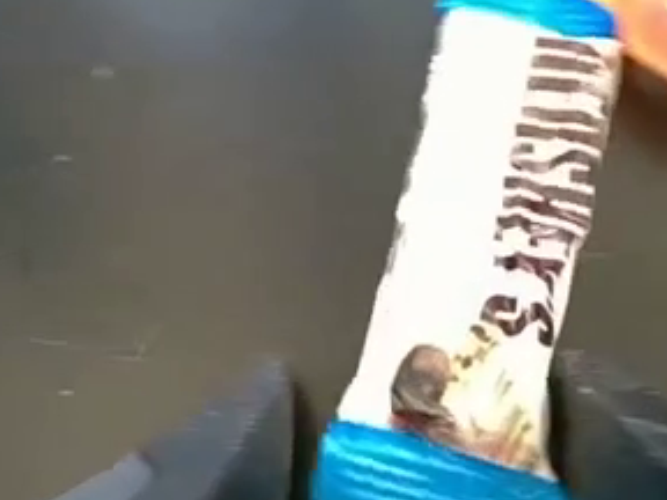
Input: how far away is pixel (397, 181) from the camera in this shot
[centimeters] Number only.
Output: 10.8
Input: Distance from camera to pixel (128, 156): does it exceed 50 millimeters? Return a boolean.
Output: true
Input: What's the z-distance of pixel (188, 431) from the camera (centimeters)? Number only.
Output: 7.9
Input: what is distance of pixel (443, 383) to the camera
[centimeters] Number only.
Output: 9.8
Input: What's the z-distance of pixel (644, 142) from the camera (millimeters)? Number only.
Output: 108
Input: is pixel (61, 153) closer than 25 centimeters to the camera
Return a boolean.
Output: true
